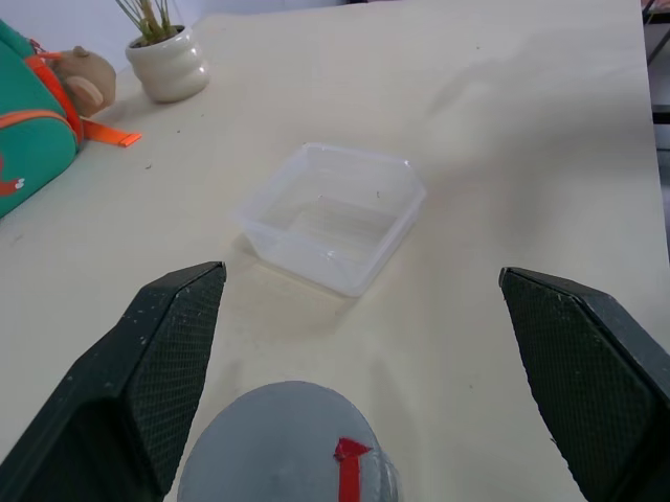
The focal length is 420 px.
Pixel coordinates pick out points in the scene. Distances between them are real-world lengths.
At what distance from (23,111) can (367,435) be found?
55.6 centimetres

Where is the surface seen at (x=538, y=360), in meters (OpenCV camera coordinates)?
(0.041, 0.023, 0.084)

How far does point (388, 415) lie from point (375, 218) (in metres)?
0.15

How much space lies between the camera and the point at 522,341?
0.09 meters

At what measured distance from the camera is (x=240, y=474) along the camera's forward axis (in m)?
0.10

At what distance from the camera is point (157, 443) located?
64 millimetres

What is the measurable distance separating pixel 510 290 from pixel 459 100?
36.1 cm

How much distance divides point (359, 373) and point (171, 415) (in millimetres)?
167

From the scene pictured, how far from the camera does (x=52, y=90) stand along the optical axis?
0.50 meters

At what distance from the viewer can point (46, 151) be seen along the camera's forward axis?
1.598ft

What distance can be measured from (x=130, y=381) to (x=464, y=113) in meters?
0.40

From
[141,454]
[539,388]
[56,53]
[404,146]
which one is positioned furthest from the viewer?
[56,53]

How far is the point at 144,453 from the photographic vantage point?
6.1cm

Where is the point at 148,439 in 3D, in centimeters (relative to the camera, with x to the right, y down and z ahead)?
(-2.8, 2.9, 6.1)

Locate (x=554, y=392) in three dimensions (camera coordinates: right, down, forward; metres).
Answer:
(0.041, 0.027, 0.078)

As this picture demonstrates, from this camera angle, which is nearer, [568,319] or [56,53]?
[568,319]

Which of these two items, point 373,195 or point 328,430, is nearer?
point 328,430

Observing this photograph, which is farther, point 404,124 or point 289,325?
point 404,124

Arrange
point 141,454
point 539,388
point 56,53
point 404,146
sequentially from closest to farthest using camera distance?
point 141,454 < point 539,388 < point 404,146 < point 56,53

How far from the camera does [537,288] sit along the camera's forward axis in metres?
0.09

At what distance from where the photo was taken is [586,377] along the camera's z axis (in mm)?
69

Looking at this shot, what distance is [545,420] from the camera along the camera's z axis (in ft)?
0.27

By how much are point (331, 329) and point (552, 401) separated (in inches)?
7.03
